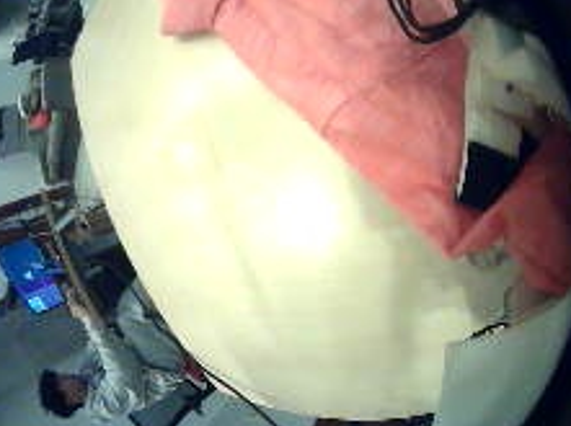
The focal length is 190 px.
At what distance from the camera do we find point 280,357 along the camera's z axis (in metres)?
0.164

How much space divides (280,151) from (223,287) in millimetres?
127

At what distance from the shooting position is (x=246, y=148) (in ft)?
0.374

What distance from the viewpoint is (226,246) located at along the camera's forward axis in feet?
0.472

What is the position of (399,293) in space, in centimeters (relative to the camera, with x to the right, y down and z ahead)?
(7.1, 4.7, 10.7)

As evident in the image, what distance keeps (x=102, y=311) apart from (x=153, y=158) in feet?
3.187

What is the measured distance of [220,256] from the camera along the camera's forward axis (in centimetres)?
15.0

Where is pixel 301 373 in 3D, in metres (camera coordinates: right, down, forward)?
(0.023, 0.159, 0.160)

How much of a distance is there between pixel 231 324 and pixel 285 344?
0.195ft

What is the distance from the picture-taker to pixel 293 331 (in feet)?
0.479

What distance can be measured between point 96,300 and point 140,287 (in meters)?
0.229

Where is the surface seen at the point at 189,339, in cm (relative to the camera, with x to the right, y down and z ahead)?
(-13.5, 19.3, 23.2)

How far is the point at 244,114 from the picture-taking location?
10.8 cm

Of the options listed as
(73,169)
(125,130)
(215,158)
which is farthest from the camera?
(73,169)

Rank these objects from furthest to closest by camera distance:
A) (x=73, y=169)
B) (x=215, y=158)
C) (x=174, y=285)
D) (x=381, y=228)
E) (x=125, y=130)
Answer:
(x=73, y=169)
(x=174, y=285)
(x=125, y=130)
(x=215, y=158)
(x=381, y=228)

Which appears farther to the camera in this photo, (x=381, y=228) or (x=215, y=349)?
(x=215, y=349)

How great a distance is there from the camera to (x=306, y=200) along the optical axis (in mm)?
111

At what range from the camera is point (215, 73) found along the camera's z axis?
104 millimetres

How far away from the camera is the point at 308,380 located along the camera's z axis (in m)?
0.161

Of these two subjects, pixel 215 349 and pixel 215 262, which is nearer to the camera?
pixel 215 262

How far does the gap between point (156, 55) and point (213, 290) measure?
0.225m

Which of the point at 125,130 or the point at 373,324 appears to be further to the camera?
the point at 125,130
